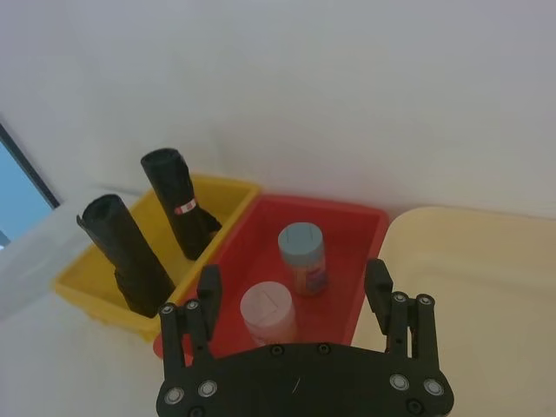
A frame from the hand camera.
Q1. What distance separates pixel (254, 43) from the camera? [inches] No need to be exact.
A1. 14 inches.

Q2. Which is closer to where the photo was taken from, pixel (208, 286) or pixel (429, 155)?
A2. Pixel (208, 286).

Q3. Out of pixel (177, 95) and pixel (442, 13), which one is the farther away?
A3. Pixel (177, 95).

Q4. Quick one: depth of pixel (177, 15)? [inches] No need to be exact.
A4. 15 inches.

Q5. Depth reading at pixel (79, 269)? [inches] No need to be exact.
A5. 17 inches.

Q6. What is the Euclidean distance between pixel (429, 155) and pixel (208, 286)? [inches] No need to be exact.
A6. 12 inches.

